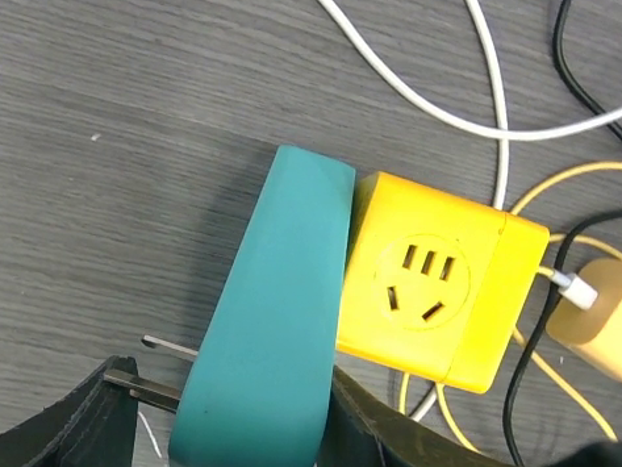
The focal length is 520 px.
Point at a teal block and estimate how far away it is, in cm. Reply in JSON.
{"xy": [253, 408], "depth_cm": 10.6}
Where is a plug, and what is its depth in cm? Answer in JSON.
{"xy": [612, 336], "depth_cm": 21.7}
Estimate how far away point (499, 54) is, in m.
0.218
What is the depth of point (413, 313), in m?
0.163
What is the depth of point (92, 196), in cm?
20.3
